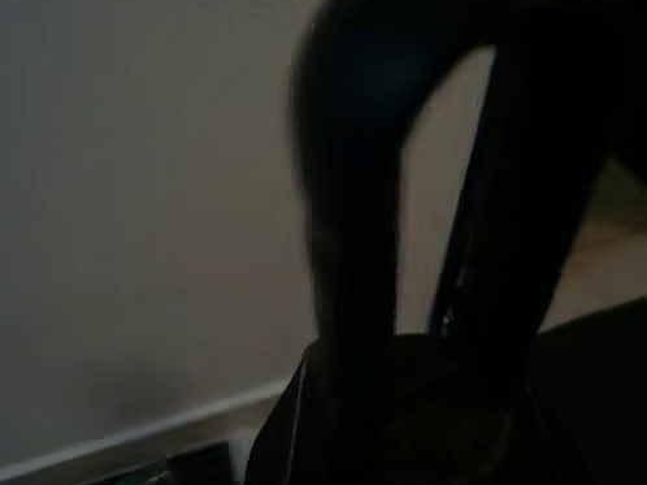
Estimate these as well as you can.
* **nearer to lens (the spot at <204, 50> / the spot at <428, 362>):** The spot at <428, 362>
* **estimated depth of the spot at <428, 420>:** 3 in
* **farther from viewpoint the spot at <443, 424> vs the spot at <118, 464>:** The spot at <118, 464>
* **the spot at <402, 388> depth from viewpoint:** 3 in
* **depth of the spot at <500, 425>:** 3 in
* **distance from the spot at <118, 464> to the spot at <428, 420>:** 33 in
